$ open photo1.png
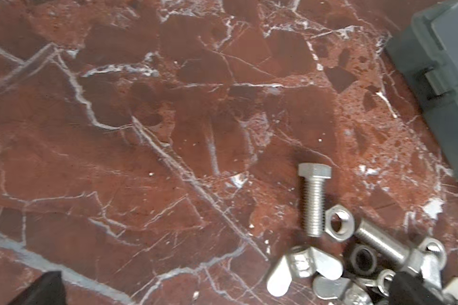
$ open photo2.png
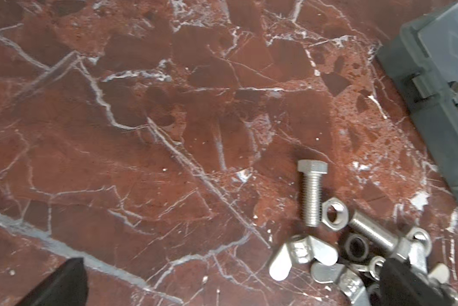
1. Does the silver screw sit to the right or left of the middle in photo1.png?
right
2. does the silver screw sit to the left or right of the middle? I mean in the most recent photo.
right
